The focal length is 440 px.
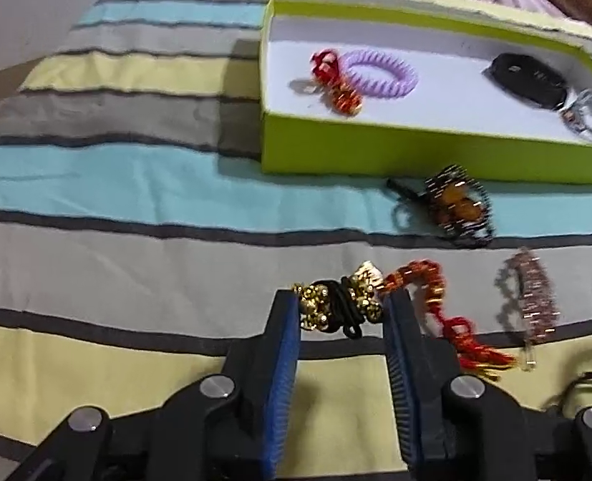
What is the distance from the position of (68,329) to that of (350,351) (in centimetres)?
10.7

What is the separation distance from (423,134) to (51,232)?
0.18 m

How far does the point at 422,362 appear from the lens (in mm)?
89

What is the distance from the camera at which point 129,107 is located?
23.3 cm

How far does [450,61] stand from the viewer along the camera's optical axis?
30.4 centimetres

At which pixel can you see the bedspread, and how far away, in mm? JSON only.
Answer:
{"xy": [96, 198], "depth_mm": 191}

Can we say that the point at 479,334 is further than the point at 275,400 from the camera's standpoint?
Yes

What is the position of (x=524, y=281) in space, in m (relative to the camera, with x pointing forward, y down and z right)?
(0.180, 0.021, 0.102)

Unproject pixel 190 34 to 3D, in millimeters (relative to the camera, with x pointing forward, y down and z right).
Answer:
(297, -151, -82)

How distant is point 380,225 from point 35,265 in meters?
0.15

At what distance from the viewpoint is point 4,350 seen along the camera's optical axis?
0.14 meters

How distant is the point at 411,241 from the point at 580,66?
0.27m

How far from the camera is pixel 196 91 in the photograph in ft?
0.82

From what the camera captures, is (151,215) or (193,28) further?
(193,28)

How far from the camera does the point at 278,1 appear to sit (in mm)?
280

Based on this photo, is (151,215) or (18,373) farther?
(151,215)

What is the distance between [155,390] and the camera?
141mm

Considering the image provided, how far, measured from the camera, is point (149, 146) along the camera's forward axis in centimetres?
21.3
